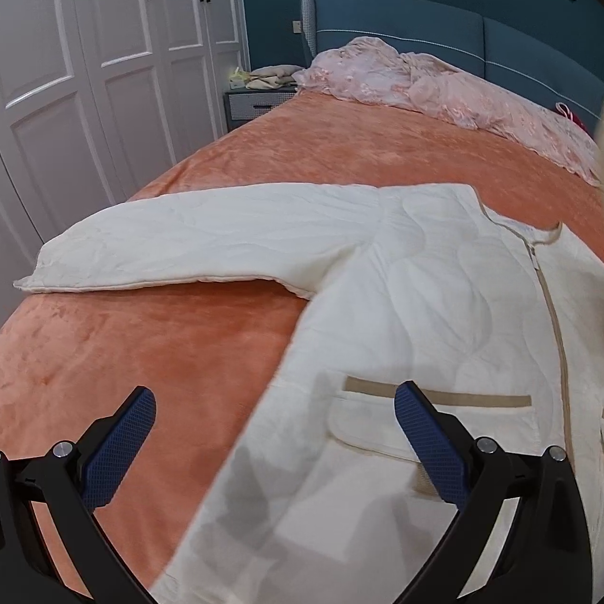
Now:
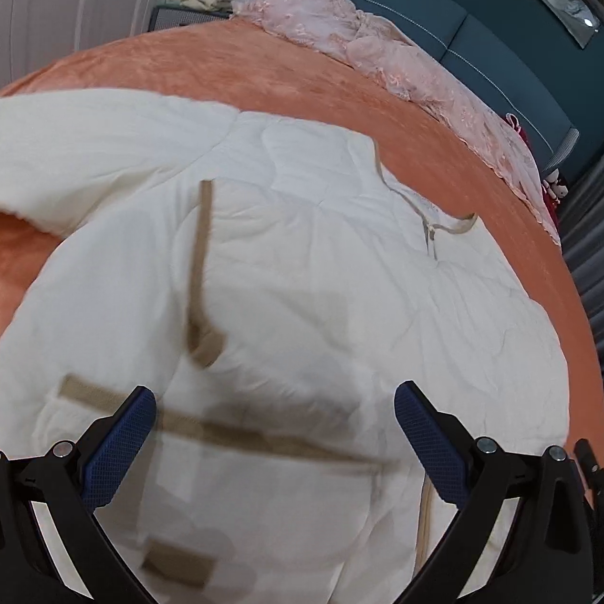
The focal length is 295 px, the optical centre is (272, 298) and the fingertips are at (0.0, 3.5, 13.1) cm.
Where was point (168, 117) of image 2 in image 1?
[334, 202]
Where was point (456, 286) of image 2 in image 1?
[562, 288]
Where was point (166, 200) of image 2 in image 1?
[373, 263]
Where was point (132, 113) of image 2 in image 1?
[309, 203]
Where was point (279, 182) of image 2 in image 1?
[429, 239]
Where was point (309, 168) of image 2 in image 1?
[442, 224]
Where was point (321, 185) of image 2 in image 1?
[454, 235]
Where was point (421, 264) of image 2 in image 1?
[531, 274]
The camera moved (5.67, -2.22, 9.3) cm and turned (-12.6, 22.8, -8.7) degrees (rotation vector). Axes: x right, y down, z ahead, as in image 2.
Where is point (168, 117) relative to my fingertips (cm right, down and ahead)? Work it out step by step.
Match in image 1: (334, 202)
Lens distortion: too large to triangulate
Depth by eye: about 19.6 cm
Right of the camera: about -8.5 cm
Down from the camera: about -14.8 cm
Offset = (right, down, depth) - fingertips = (-8.5, -14.8, 19.6) - (0.0, 3.5, 13.1) = (-8.5, -18.3, 6.5) cm
Between the fingers? no
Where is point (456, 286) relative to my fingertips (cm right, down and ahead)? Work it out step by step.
Match in image 1: (562, 288)
Lens distortion: too large to triangulate
Depth by eye: about 21.8 cm
Right of the camera: about 15.9 cm
Down from the camera: about -1.1 cm
Offset = (right, down, depth) - fingertips = (15.9, -1.1, 21.8) - (0.0, 3.5, 13.1) = (15.9, -4.6, 8.7) cm
Between the fingers? no
